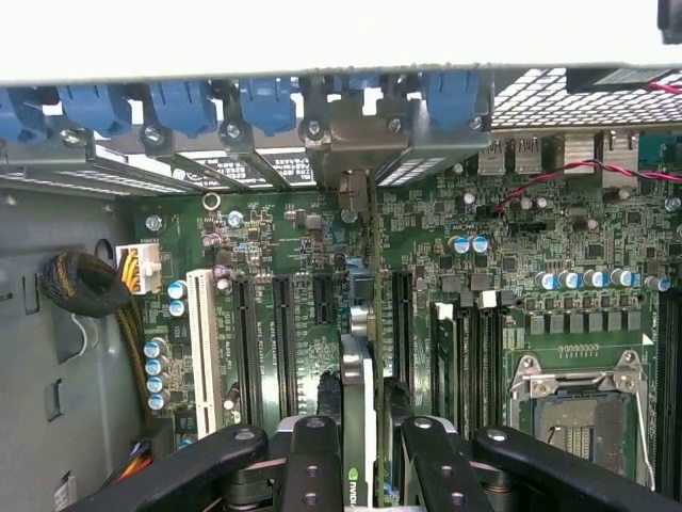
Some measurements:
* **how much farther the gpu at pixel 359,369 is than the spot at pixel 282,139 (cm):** 4.3
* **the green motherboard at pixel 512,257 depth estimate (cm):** 21.9
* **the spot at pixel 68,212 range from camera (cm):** 17.2
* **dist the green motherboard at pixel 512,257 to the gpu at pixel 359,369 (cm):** 11.5
